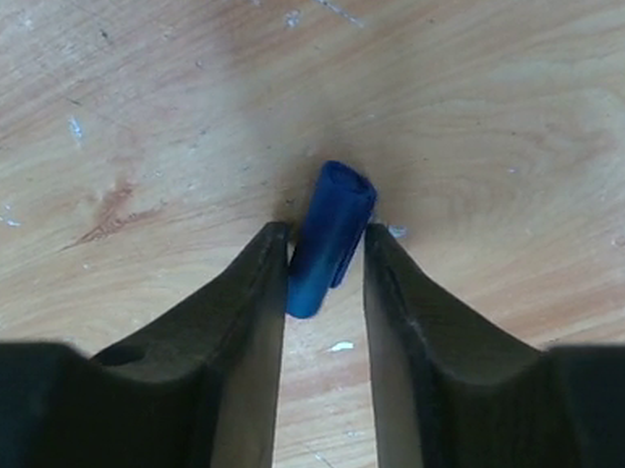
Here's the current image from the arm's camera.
**The dark blue pen cap — how wide is it in reality, in centimeters? Just the number.**
1.3

